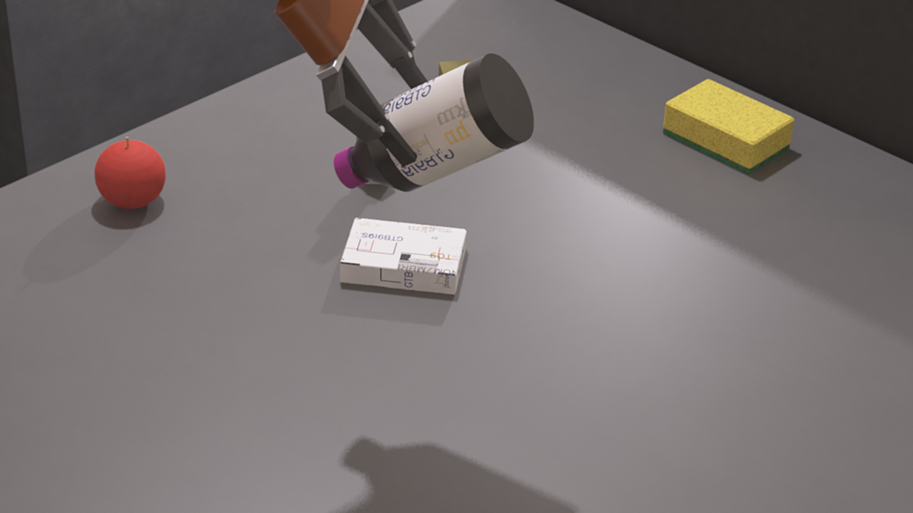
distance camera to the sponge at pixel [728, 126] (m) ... 1.7
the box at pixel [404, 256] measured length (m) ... 0.1
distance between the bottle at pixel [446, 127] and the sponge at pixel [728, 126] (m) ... 0.5
